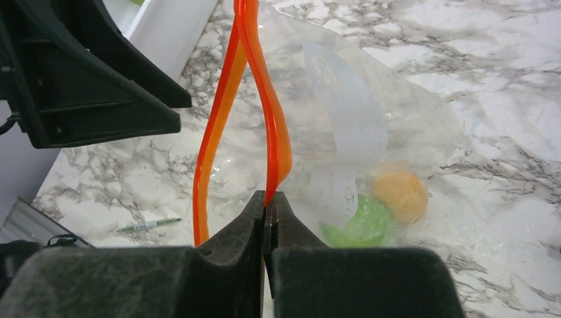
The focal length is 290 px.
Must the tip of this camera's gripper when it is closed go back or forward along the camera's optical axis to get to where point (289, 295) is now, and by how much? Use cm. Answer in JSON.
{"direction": "back", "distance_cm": 11.7}

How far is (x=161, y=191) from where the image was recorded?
506 mm

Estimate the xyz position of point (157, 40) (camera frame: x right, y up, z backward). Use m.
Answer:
(-0.211, 0.204, -0.481)

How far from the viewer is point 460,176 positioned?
1.166 feet

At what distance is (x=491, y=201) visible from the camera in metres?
0.337

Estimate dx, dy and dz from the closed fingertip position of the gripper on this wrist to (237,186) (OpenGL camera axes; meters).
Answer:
(-0.066, -0.022, -0.309)

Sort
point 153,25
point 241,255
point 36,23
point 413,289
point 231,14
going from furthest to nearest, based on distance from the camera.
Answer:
point 231,14 > point 153,25 > point 36,23 > point 241,255 > point 413,289

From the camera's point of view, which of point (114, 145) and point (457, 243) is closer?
point (457, 243)

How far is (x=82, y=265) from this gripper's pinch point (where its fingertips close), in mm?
118

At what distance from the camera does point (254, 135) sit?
47.5 centimetres

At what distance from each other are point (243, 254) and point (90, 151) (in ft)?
2.186

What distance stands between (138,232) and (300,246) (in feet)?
1.644

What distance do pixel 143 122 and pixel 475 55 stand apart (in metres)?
0.431

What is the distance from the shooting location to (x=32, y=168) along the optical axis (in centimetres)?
63.7

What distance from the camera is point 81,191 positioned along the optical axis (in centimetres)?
57.5

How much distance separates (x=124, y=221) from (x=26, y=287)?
55.7 centimetres

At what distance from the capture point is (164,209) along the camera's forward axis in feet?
1.617

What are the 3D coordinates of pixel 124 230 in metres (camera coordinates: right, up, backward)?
(-0.283, -0.125, -0.508)

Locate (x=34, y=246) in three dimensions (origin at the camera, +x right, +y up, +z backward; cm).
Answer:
(-37.2, -12.8, -42.5)

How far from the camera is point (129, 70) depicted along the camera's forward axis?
0.238 m

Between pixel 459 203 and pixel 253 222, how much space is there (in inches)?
13.27

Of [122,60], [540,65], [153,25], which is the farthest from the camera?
[153,25]

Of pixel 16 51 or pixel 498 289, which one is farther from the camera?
pixel 498 289

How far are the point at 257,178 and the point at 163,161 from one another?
0.639 ft

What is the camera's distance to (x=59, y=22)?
16.4 centimetres

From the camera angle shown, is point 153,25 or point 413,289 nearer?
point 413,289

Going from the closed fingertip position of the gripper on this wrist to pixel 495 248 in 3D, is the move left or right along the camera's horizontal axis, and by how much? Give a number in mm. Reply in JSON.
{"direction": "right", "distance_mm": 248}
